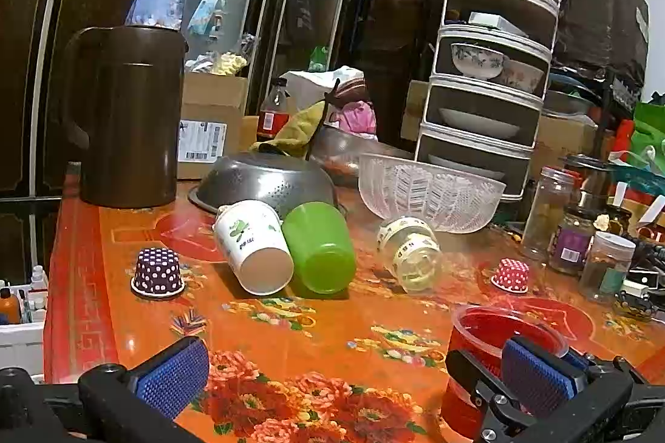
how wide the white paper cup near <254, 247> is?
Answer:
Side to side, the width of the white paper cup near <254, 247> is about 0.058 meters.
From where the camera stands, is the tiered dish rack near <488, 62> or the orange floral table near <294, 335> closer?
Answer:
Weighing the tiered dish rack near <488, 62> against the orange floral table near <294, 335> for camera distance, the nearer is the orange floral table.
Out of the steel colander near <266, 180> and the white paper cup near <254, 247>, which one is the farther away?
Answer:
Out of the steel colander near <266, 180> and the white paper cup near <254, 247>, the one further from the camera is the steel colander.
Estimate, in the real 3D scene, the distance from the green cup near <321, 247> to the white paper cup near <254, 247>.
Answer:
Measured point to point, the green cup near <321, 247> and the white paper cup near <254, 247> are 0.063 meters apart.
Which would the camera see as farther away: the green cup near <321, 247> or the brown jug near <127, 116>?
Answer:
Comparing the brown jug near <127, 116> and the green cup near <321, 247>, the more distant object is the brown jug.
